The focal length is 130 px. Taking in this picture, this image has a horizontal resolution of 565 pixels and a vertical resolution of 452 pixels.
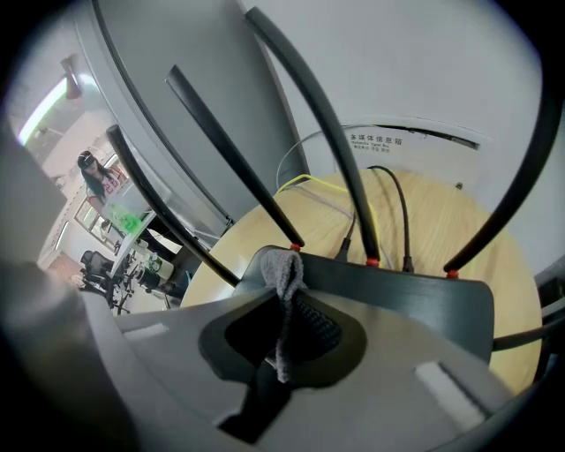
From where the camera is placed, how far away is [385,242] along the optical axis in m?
0.14

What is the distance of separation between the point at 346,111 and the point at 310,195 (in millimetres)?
193

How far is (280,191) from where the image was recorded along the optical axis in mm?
297

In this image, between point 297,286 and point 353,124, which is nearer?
point 297,286

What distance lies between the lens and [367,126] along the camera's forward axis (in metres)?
0.20

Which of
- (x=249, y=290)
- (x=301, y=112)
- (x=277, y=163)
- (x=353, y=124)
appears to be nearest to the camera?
(x=249, y=290)

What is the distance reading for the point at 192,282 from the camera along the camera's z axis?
21.6 cm

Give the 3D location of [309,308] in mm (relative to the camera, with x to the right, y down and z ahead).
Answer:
(17, 57, 79)

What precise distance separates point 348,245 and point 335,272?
0.05 m

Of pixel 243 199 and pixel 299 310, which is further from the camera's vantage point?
pixel 243 199

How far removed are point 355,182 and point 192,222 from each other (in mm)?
416

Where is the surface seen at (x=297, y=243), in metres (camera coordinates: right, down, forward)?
(0.014, 0.023, 0.147)

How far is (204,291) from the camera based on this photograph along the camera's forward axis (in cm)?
19.3

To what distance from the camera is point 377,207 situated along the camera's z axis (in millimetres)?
180

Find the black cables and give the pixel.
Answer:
[407,239]

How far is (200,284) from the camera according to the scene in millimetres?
205

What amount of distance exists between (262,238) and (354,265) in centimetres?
15.6

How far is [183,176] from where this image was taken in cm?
22.0
